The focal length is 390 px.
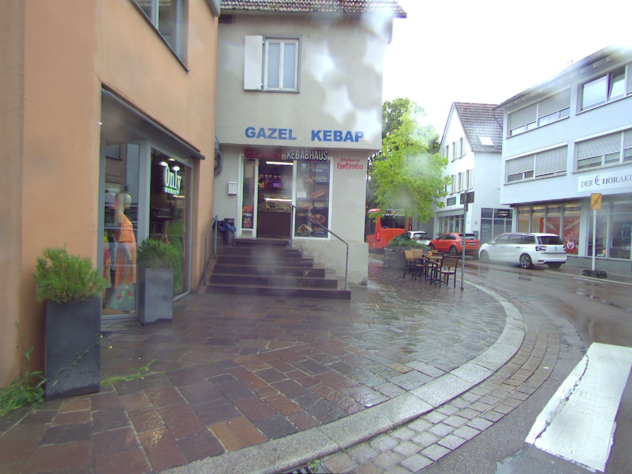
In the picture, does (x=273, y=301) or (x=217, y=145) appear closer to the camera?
(x=273, y=301)

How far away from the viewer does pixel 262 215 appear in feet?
46.0

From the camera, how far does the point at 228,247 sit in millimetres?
9149

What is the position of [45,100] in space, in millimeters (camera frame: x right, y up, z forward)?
(-2443, 1188, 3485)

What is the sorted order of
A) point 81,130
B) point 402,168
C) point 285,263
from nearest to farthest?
point 81,130, point 285,263, point 402,168

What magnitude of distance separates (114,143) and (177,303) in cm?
326

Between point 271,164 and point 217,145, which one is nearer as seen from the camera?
point 217,145

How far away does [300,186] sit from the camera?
10342 millimetres

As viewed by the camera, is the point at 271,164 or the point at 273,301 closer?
the point at 273,301

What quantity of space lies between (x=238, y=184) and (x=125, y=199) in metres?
4.77

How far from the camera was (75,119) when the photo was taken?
3.92 metres

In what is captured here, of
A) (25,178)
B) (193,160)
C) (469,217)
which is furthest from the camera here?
(469,217)

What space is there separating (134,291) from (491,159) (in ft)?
92.4

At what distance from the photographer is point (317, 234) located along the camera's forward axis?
1037 centimetres

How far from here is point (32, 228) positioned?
3.35 meters

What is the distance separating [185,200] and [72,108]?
4.20 meters

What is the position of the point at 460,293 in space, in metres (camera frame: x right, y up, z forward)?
(3.51, -1.32, 9.47)

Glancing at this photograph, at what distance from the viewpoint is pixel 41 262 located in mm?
3422

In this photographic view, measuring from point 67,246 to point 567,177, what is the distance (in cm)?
2156

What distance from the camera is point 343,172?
34.1 ft

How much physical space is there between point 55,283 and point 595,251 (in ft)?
72.8

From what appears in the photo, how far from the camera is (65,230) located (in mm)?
3808

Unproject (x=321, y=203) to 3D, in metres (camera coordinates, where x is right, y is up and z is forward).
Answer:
(0.13, 0.86, 10.41)
